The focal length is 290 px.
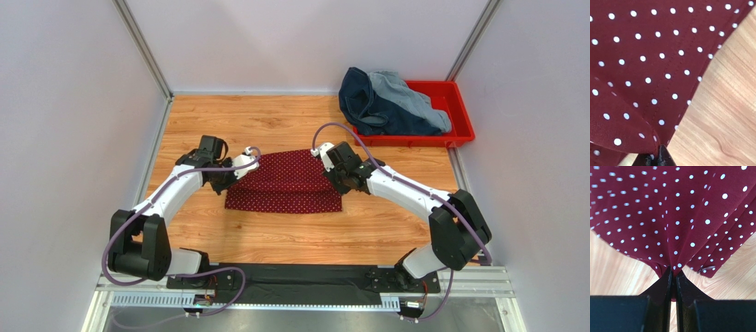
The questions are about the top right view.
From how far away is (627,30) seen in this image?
187 millimetres

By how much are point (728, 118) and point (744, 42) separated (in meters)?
0.057

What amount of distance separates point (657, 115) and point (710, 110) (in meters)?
0.043

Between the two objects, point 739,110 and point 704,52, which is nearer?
point 704,52

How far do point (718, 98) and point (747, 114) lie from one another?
0.094 ft

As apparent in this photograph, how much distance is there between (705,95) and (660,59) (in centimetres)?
4.6

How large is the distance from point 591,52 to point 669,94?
0.060 metres

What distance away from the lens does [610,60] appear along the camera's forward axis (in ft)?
0.615

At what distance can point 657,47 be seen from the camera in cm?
19.2

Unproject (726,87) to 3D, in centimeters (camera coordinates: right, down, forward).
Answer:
(3.9, 0.4, 21.5)

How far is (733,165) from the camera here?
0.766 ft

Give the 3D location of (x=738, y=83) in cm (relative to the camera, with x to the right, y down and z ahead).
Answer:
(4.8, 0.0, 21.6)

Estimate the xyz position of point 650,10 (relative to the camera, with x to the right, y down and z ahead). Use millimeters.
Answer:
(-14, -46, 187)

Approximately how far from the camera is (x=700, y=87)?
211mm

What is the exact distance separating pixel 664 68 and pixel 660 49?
13 millimetres

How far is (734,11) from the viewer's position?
0.198 metres

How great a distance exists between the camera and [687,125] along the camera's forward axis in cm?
21.6

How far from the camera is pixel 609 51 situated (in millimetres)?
187

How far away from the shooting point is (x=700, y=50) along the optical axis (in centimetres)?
19.8
